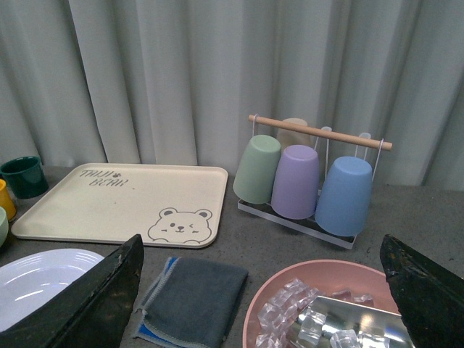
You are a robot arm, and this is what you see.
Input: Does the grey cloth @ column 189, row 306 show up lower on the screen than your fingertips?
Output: Yes.
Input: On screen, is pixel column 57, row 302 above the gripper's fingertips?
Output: No.
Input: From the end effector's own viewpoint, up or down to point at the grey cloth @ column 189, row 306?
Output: Down.
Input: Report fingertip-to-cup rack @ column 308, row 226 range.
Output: 44.1cm.
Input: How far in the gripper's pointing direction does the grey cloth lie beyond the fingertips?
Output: 16.7cm.
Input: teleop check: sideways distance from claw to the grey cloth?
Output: 6.5cm to the left.
